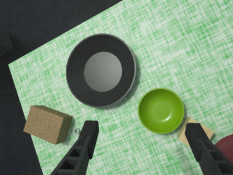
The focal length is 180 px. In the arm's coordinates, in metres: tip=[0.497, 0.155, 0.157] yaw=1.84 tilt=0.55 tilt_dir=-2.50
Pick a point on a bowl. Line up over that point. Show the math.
Bowl: at (160, 110)
Spot straight below the gripper: (159, 112)
Gap right in the picture ~ 0.003 m
Gap up in the picture ~ 0.003 m
Picture right, in the arm's axes = (cos(yaw), sin(yaw)) = (cos(1.84), sin(1.84)) = (-0.266, 0.964)
Picture up, in the arm's axes = (-sin(yaw), cos(yaw)) = (-0.964, -0.266)
Move = gap right * picture right + gap up * picture up = 0.003 * (-0.266, 0.964) + 0.003 * (-0.964, -0.266) = (-0.004, 0.002) m
Goal = tip + move = (0.497, 0.155) + (-0.004, 0.002) = (0.493, 0.157) m
Distance to move = sqrt((-0.004)**2 + 0.002**2) = 0.004 m
Already lined up (within 0.02 m)? 0.004 < 0.02, so yes
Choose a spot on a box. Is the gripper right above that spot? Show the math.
Box: at (48, 124)
Spot straight below the gripper: (159, 112)
Gap right in the picture ~ -0.238 m
Gap up in the picture ~ -0.033 m
Picture right, in the arm's axes = (cos(yaw), sin(yaw)) = (cos(1.84), sin(1.84)) = (-0.266, 0.964)
Picture up, in the arm's axes = (-sin(yaw), cos(yaw)) = (-0.964, -0.266)
Move = gap right * picture right + gap up * picture up = -0.238 * (-0.266, 0.964) + (-0.033) * (-0.964, -0.266) = (0.095, -0.221) m
Goal = tip + move = (0.497, 0.155) + (0.095, -0.221) = (0.592, -0.066) m
Distance to move = sqrt(0.095**2 + (-0.221)**2) = 0.241 m
Lined up (within 0.02 m)? 0.241 >= 0.02, so no
